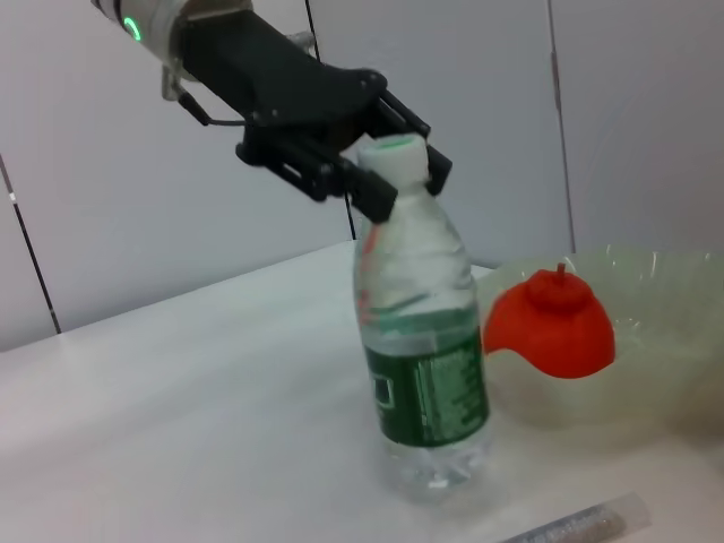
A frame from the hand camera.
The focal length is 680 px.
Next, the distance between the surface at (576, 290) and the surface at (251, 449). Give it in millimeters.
242 mm
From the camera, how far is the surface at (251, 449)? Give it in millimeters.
465 mm
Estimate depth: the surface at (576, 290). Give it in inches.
17.9 in
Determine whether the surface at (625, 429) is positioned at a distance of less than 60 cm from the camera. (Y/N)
Y
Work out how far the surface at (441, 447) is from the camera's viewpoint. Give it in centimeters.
35.2 cm
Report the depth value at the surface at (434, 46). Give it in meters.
0.709 m
